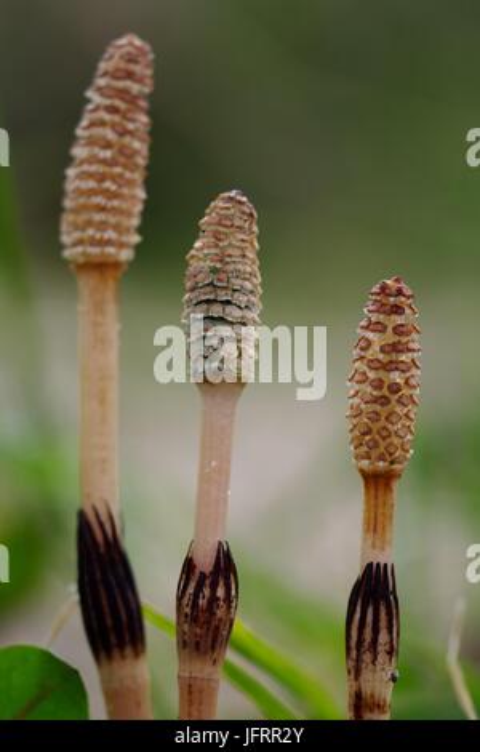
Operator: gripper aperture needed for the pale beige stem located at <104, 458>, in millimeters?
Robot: 5 millimeters
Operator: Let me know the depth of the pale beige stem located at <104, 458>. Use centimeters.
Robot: 29.0 centimeters
